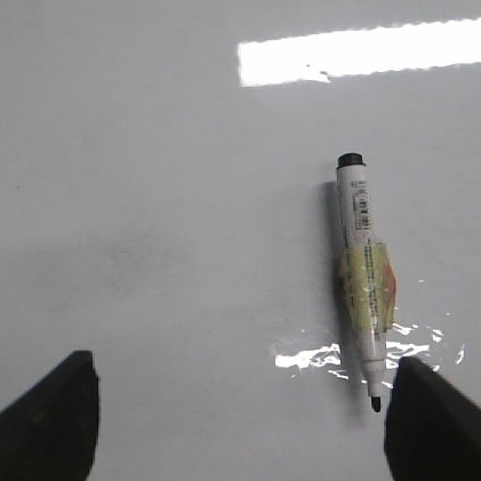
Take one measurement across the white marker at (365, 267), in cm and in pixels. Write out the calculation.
Physical size ≈ 11.1 cm
Endpoints: (346, 155), (384, 373)
Size in the image = √((384 - 346)² + (373 - 155)²) = 221 px
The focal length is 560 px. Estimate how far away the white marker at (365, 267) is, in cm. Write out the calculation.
Depth = focal length · physical size / size in the image = 560 · 11.1 / 221 = 28.1 cm
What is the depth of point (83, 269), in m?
0.298
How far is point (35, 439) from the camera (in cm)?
8.3
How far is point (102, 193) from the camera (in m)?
0.304
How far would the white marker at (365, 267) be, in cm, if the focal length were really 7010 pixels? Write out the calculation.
Depth = focal length · physical size / size in the image = 7010 · 11.1 / 221 = 352.1 cm
